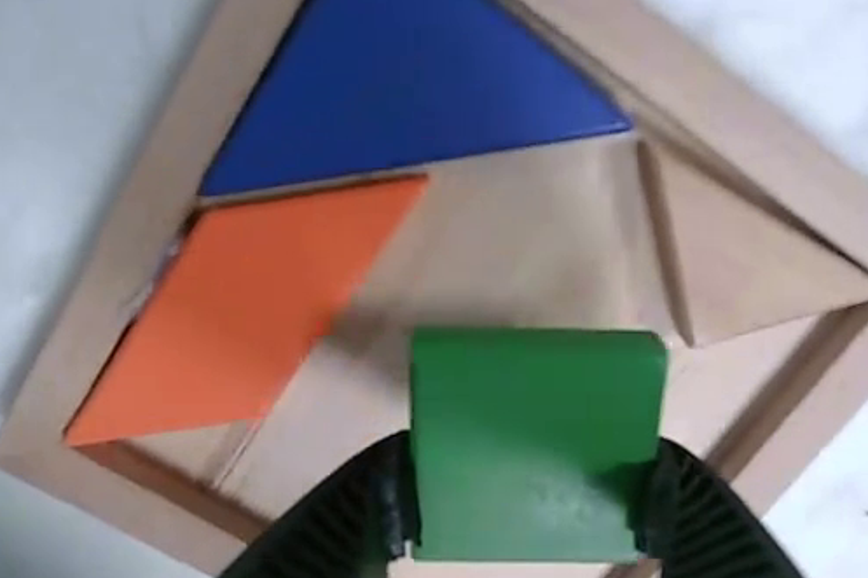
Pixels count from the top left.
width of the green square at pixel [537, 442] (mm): 38
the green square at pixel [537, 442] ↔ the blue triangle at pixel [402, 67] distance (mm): 59
